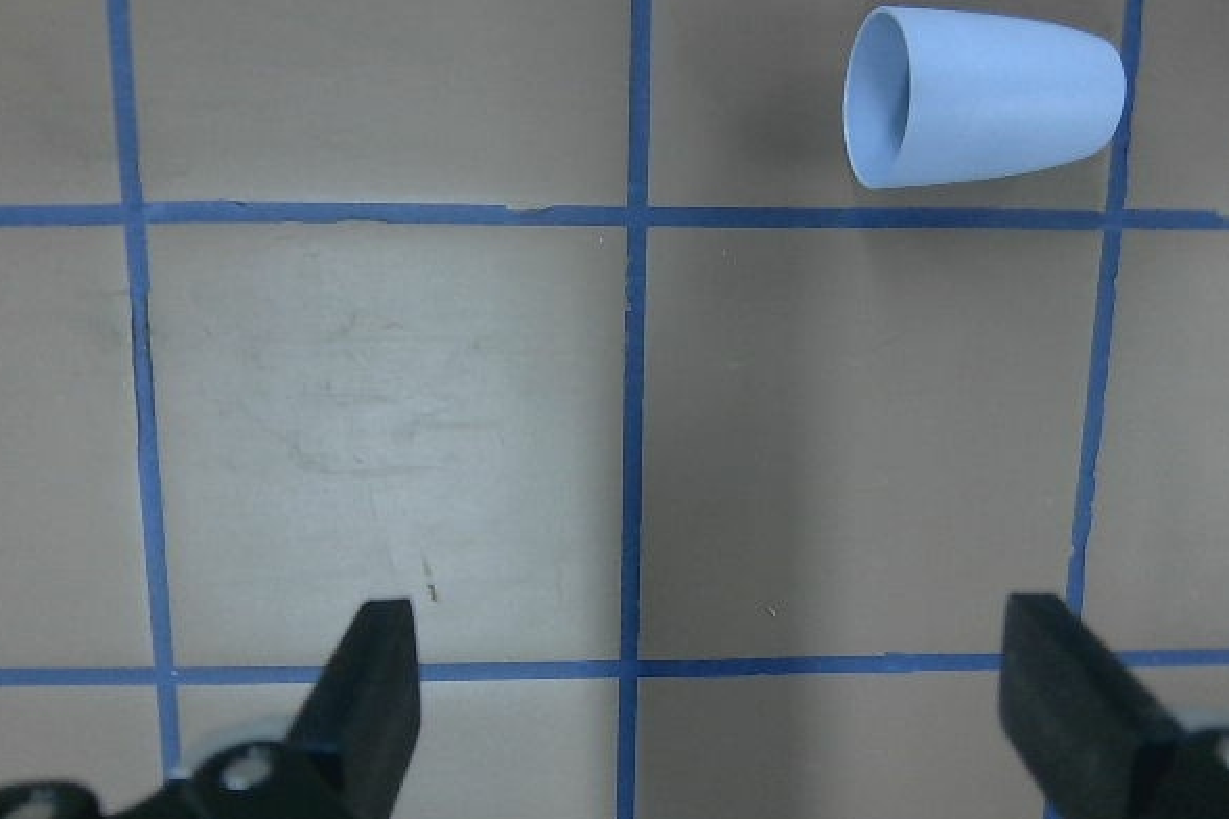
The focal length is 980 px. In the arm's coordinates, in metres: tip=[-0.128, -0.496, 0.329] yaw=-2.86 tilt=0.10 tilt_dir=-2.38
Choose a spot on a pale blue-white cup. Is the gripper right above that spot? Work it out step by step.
Pale blue-white cup: at (958, 95)
Going straight down, the gripper lands at: (619, 350)
Offset right in the picture: about 0.139 m
Offset up in the picture: about 0.112 m
Picture right, in the arm's axes = (cos(yaw), sin(yaw)) = (cos(-2.86), sin(-2.86)) = (-0.961, -0.278)
Picture up, in the arm's axes = (-sin(yaw), cos(yaw)) = (0.278, -0.961)
Move = offset right * picture right + offset up * picture up = 0.139 * (-0.961, -0.278) + 0.112 * (0.278, -0.961) = (-0.102, -0.146) m
Goal = tip + move = (-0.128, -0.496) + (-0.102, -0.146) = (-0.230, -0.642) m
Distance to move = sqrt((-0.102)^2 + (-0.146)^2) = 0.178 m
Lined up (within 0.02 m)? 0.178 >= 0.02, so no
